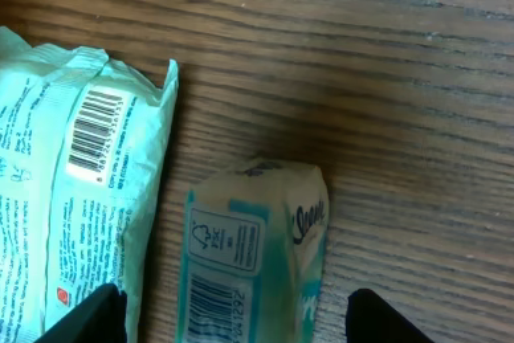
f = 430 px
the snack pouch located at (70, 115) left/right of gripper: left
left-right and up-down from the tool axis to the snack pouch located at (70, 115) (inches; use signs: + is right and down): (-2.2, -1.0)
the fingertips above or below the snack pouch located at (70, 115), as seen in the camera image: below
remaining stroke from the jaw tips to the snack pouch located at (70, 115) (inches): 2.1
